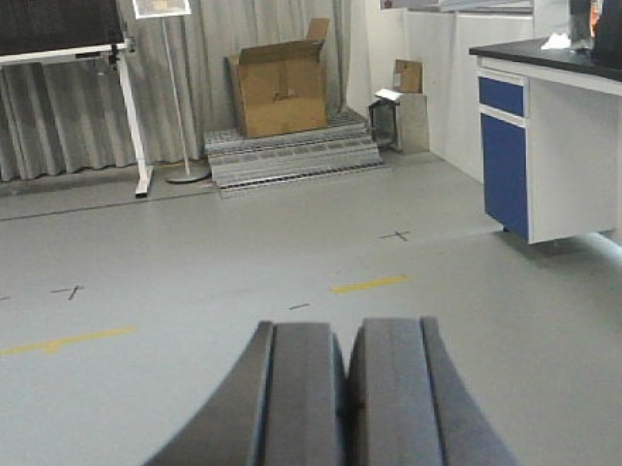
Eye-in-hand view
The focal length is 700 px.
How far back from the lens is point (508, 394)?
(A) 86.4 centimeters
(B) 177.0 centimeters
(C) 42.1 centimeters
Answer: (B) 177.0 centimeters
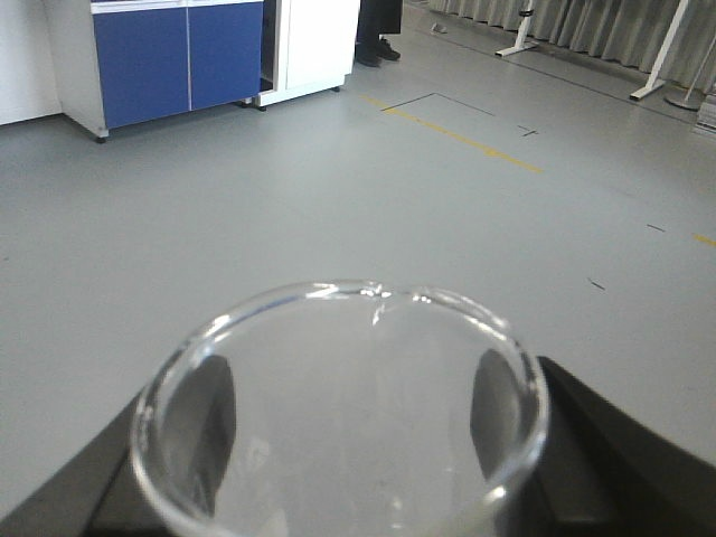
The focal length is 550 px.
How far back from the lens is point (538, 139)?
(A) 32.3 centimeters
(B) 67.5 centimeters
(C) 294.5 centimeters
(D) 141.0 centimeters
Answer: (C) 294.5 centimeters
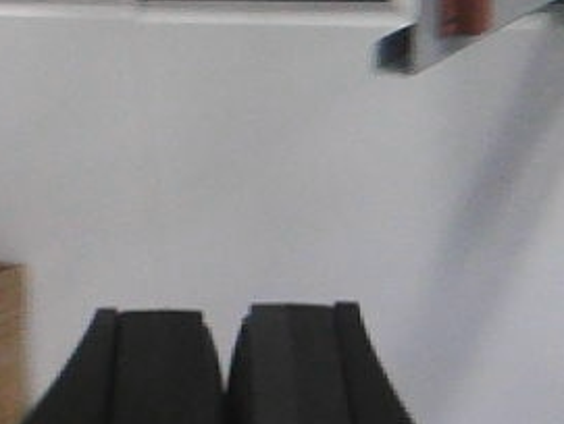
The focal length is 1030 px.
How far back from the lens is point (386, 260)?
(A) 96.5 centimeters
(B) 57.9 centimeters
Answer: (A) 96.5 centimeters
